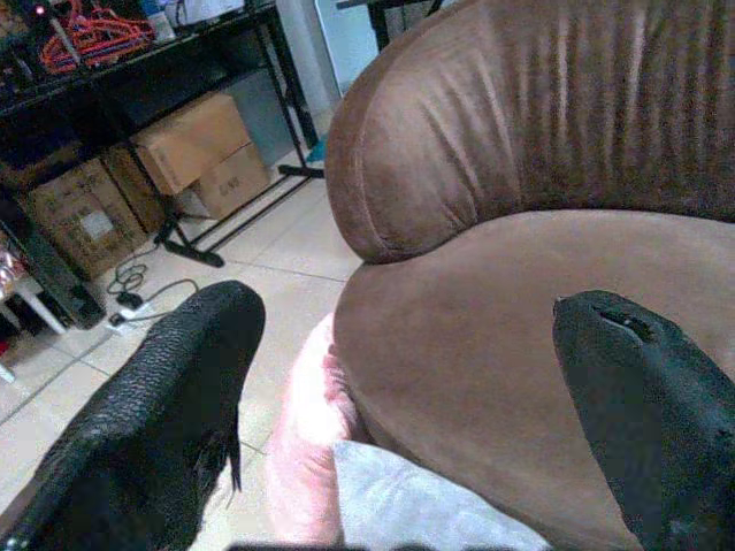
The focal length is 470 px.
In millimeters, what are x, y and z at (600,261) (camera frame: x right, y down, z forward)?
(315, -18, 628)

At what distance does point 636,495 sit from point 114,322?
5.443ft

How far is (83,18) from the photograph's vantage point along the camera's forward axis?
4.578 feet

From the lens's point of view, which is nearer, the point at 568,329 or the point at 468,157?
the point at 568,329

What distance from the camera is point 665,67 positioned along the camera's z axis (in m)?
0.637

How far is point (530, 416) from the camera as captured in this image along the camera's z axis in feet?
1.594

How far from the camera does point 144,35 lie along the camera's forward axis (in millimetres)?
1534

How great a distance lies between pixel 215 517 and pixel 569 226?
84.9cm

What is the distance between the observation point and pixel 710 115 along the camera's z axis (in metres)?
0.620

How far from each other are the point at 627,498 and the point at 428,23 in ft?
2.666

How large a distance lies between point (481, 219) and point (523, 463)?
45.6 cm

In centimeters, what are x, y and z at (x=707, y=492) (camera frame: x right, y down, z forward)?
(4.3, 2.7, 5.8)

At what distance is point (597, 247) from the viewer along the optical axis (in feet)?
2.163

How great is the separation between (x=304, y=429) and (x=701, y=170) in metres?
0.672

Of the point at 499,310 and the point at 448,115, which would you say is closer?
the point at 499,310

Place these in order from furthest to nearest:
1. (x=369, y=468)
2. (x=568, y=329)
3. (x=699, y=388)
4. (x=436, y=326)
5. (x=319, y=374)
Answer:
1. (x=319, y=374)
2. (x=436, y=326)
3. (x=369, y=468)
4. (x=568, y=329)
5. (x=699, y=388)

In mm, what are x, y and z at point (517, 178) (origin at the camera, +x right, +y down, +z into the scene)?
(251, -162, 784)

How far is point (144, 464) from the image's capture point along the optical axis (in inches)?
2.36

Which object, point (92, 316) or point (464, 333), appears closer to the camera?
point (464, 333)

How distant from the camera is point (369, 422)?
61.4 cm

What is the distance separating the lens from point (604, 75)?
2.222ft

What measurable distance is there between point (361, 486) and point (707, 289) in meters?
0.461

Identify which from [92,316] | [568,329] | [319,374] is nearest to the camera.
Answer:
[568,329]
